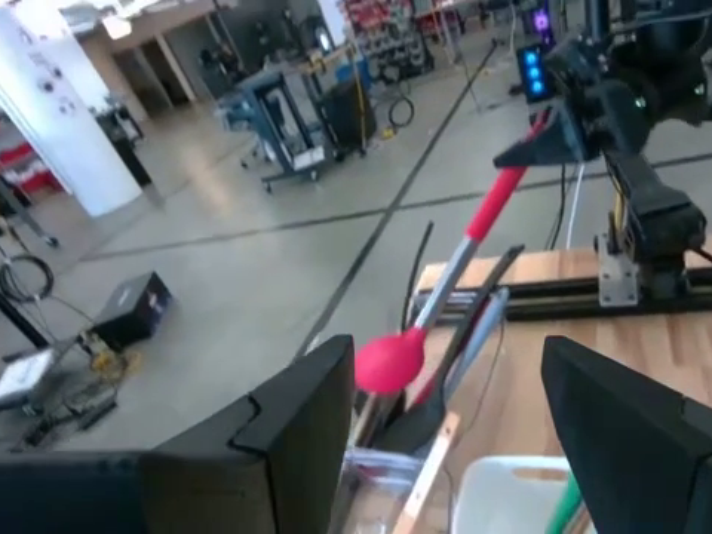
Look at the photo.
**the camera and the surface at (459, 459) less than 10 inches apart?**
No

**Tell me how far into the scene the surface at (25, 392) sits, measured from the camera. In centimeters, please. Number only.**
290.9

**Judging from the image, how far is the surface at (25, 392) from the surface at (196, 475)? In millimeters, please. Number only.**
3481

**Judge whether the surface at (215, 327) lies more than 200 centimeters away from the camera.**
Yes

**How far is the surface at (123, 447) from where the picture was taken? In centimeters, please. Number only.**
235.4

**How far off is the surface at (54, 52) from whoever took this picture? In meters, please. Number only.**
5.424

